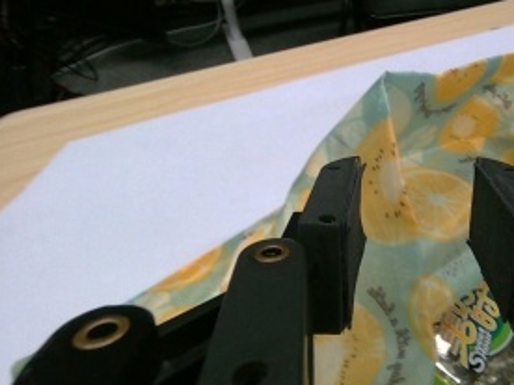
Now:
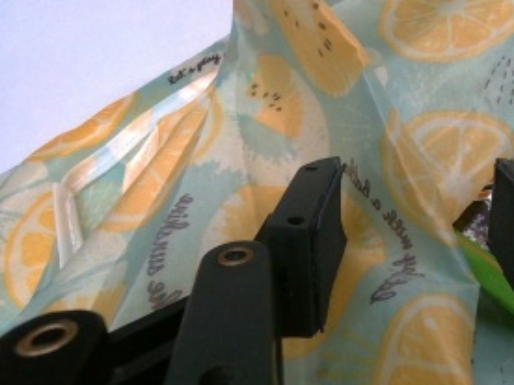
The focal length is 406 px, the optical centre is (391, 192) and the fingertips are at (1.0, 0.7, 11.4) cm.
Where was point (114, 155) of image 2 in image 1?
[209, 289]
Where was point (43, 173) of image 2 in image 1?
[167, 300]
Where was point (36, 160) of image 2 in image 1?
[163, 291]
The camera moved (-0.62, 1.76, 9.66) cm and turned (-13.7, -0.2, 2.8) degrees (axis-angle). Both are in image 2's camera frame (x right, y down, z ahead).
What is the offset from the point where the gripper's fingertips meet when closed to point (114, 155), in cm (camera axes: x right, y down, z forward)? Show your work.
In image 1: (209, 289)
Lens distortion: small
Corrected for the turn = (209, 289) rotated by (13.7, 0.2, -2.8) degrees = (219, 198)
Parallax in x = 219 - 114 = 105 px
Pixels from centre = 219 - 391 = -172 px
Depth = (focal length * move right - pixels from centre * move ahead) / parallax = (406 * (-0.62) - (-172) * 9.66) / 105 = (-251.72 - (-1661.52)) / 105 = 1409.8 / 105 = 13.4 cm
Right of the camera = (x - centre x) * depth / focal length = (114 - 391) * 13.4 / 406 = -9.1 cm
Down from the camera = (y - centre y) * depth / focal length = (155 - 192) * 13.4 / 406 = -1.2 cm
From the fingertips = (right, down, depth) - fingertips = (-9.1, -1.2, 13.4) - (1.0, 0.7, 11.4) = (-10.1, -1.9, 2.0) cm
If I closed now, would that point be between the fingertips? no
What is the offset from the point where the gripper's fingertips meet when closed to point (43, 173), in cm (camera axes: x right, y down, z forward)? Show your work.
In image 1: (167, 300)
Lens distortion: small
Corrected for the turn = (167, 300) rotated by (13.7, 0.2, -2.8) degrees = (180, 211)
Parallax in x = 180 - 43 = 137 px
Pixels from centre = 180 - 391 = -211 px
Depth = (focal length * move right - pixels from centre * move ahead) / parallax = (406 * (-0.62) - (-211) * 9.66) / 137 = (-251.72 - (-2038.26)) / 137 = 1786.54 / 137 = 13.0 cm
Right of the camera ~ -11.3 cm
Down from the camera ~ -0.6 cm
From the fingertips = (right, down, depth) - fingertips = (-11.3, -0.6, 13.0) - (1.0, 0.7, 11.4) = (-12.3, -1.3, 1.6) cm
If I closed now, would that point be between the fingertips? no
